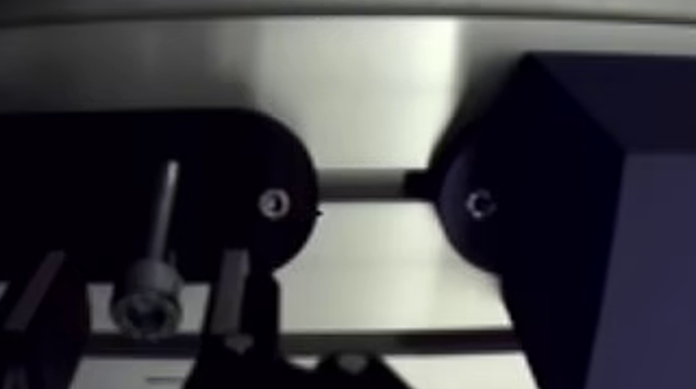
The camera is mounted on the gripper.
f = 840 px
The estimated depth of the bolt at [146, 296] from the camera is 6.6 inches.
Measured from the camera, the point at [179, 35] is 7.9 inches away.
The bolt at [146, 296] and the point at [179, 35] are 2.7 inches apart.
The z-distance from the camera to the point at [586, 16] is 8.2 inches.
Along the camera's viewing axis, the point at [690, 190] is 5.8 inches out.
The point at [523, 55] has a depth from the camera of 8.2 inches.
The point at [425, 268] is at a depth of 9.1 inches.
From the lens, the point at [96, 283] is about 8.3 inches away.
